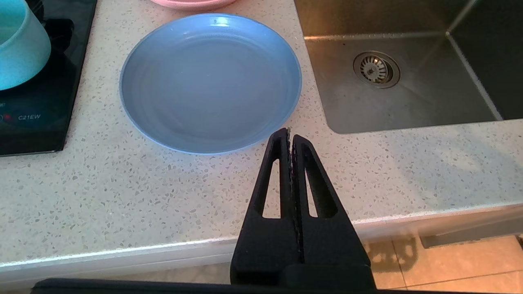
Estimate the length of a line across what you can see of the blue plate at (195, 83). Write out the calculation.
Real size ≈ 19.2 cm
Edges: (119, 83), (301, 83)
Size in pixels = 301 − 119 = 182 px
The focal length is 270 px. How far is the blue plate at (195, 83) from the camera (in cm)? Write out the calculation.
Distance = focal length × real size / size in pixels = 270 × 19.2 / 182 = 28.5 cm
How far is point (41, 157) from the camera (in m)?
0.251
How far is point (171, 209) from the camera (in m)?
0.242
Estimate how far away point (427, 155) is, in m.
0.290
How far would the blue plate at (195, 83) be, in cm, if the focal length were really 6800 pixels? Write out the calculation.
Distance = focal length × real size / size in pixels = 6800 × 19.2 / 182 = 717.4 cm
